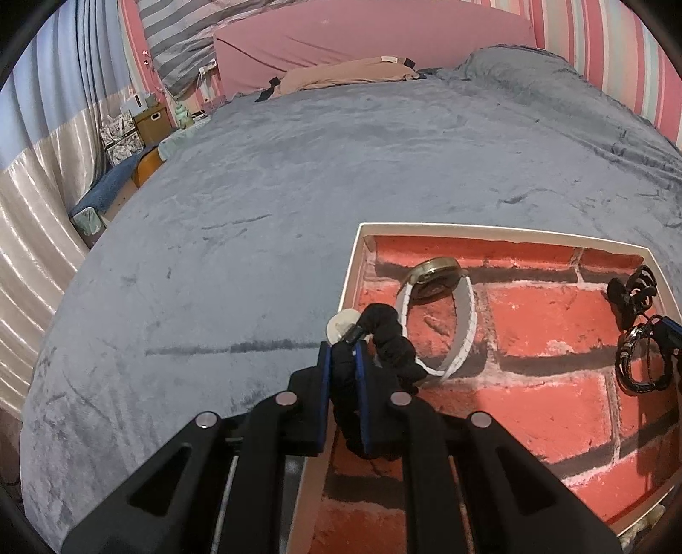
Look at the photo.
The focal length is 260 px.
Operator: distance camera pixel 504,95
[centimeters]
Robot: 66.4 centimeters
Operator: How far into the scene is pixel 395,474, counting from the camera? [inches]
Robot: 4.4 inches
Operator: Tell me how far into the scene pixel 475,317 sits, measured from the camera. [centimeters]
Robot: 15.0 centimeters
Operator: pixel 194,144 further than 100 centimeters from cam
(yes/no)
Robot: No
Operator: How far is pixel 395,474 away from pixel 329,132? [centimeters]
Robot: 51.9 centimeters
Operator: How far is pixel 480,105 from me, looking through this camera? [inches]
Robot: 21.5 inches
